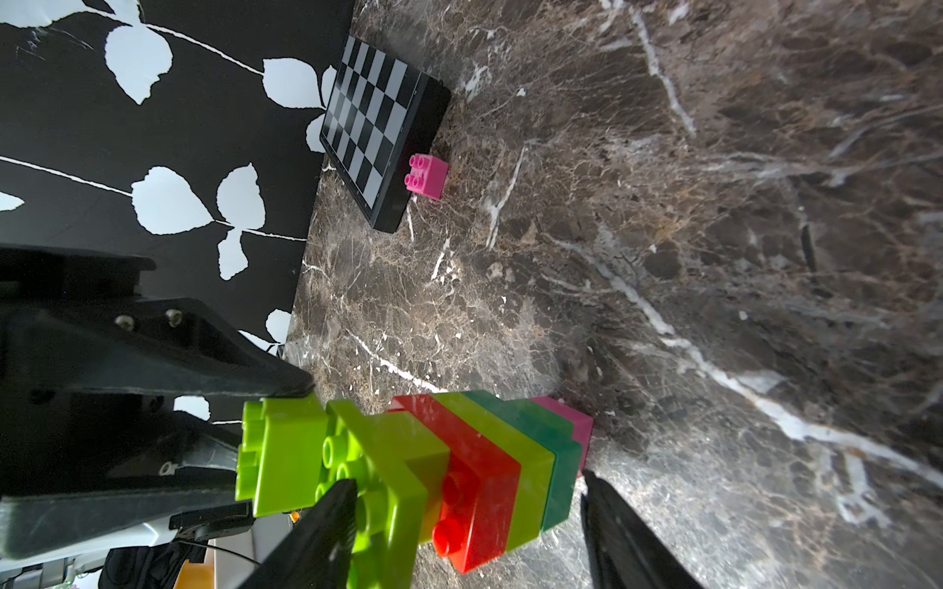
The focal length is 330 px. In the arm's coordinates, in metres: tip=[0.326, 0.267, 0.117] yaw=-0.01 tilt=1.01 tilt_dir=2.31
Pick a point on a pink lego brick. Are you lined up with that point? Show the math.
Pink lego brick: pixel (427, 176)
Where the gripper would land if lowered straight down: (494, 483)
Gap right in the image ≈ -0.144 m
Gap up in the image ≈ 0.192 m
Image right, in the arm's axes = (cos(yaw), sin(yaw)) = (cos(-0.01), sin(-0.01)) = (1.000, -0.010)
Image up, in the arm's axes = (-sin(yaw), cos(yaw)) = (0.010, 1.000)
Move = gap right · image right + gap up · image up = -0.144 · (1.000, -0.010) + 0.192 · (0.010, 1.000) = (-0.142, 0.193) m
Goal = tip + move = (0.326, 0.267) + (-0.142, 0.193) = (0.184, 0.460) m
Distance to move = √((-0.142)² + 0.193²) = 0.240 m
Lined up (within 0.02 m)? 0.240 ≥ 0.02, so no
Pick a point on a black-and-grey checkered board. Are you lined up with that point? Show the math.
Black-and-grey checkered board: pixel (371, 94)
Where the gripper would land if lowered straight down: (494, 483)
Gap right in the image ≈ -0.238 m
Gap up in the image ≈ 0.324 m
Image right, in the arm's axes = (cos(yaw), sin(yaw)) = (cos(-0.01), sin(-0.01)) = (1.000, -0.010)
Image up, in the arm's axes = (-sin(yaw), cos(yaw)) = (0.010, 1.000)
Move = gap right · image right + gap up · image up = -0.238 · (1.000, -0.010) + 0.324 · (0.010, 1.000) = (-0.235, 0.326) m
Goal = tip + move = (0.326, 0.267) + (-0.235, 0.326) = (0.091, 0.593) m
Distance to move = √((-0.235)² + 0.326²) = 0.402 m
Lined up (within 0.02 m)? 0.402 ≥ 0.02, so no
